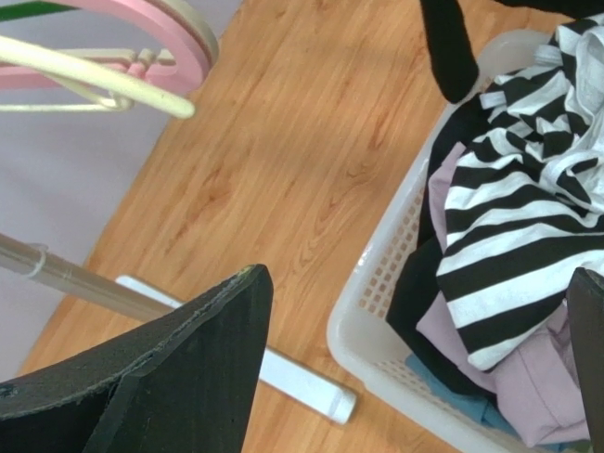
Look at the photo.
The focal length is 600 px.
Which is nearer to us in this shot, the spot at pixel (247,381) or the spot at pixel (164,243)?
(a) the spot at pixel (164,243) (b) the spot at pixel (247,381)
(b)
Distance of the spot at pixel (540,87) relative to the spot at pixel (247,381)?
(a) 11.0 centimetres (b) 21.8 centimetres (c) 43.0 centimetres
(c)
How much farther into the scene does the spot at pixel (330,159) lie than the spot at pixel (540,87)?
(a) 72.2 centimetres (b) 42.8 centimetres (c) 25.4 centimetres
(c)
For this image, determine the depth of the spot at pixel (83,322).
(a) 84.8 centimetres (b) 19.1 centimetres (c) 9.1 centimetres (d) 40.3 centimetres
(a)
How much farther from the camera is the spot at pixel (295,97) than the spot at pixel (501,174)?
(a) 76.8 centimetres (b) 35.4 centimetres
(b)
